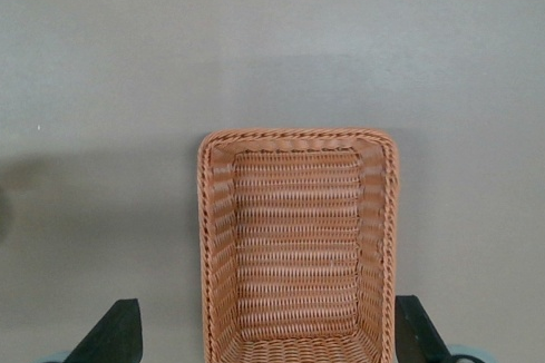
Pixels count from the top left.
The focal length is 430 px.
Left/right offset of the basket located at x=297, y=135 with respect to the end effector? Right 0.6 inches.
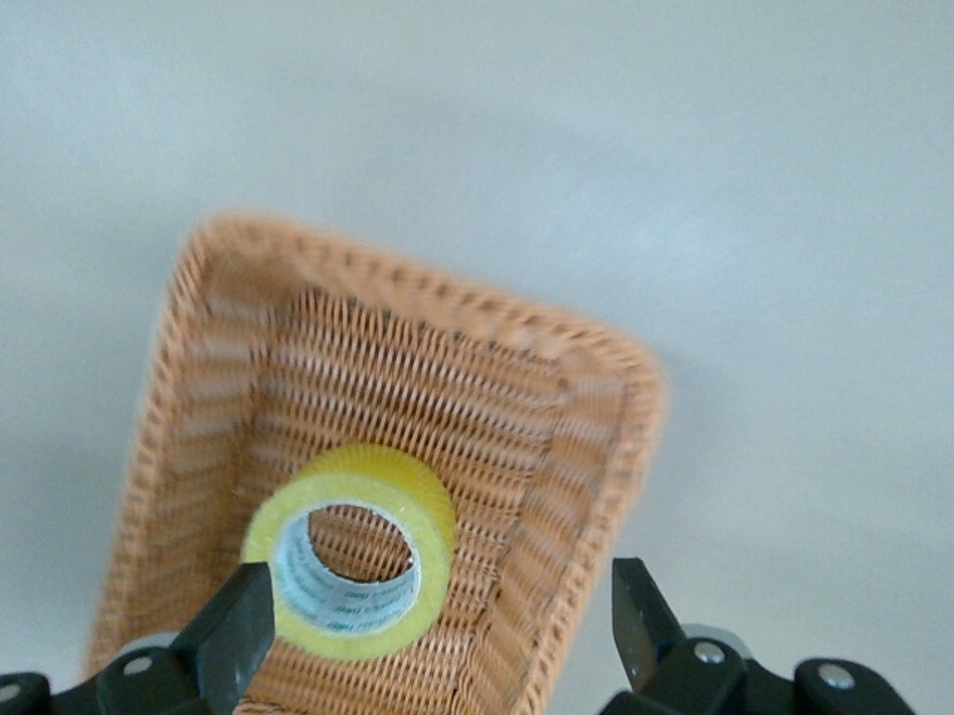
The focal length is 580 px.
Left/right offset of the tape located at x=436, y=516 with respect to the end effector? Left 0.5 inches.
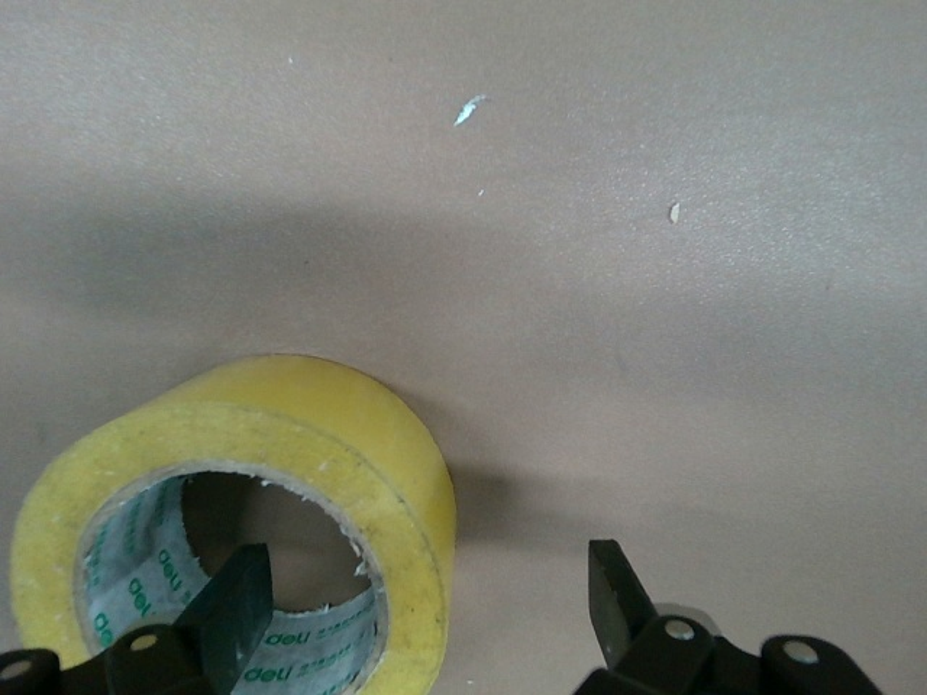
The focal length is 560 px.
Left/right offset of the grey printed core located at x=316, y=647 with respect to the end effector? Left 1.4 inches.
